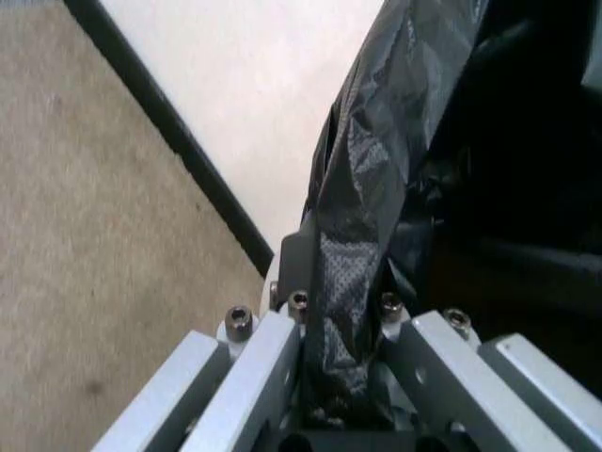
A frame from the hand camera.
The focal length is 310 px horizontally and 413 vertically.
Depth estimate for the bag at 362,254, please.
approx. 3.4 in
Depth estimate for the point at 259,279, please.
approx. 25.0 in
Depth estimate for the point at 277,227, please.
approx. 23.2 in
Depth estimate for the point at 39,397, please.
approx. 13.0 in
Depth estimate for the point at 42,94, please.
approx. 17.1 in
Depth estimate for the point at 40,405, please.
approx. 12.9 in
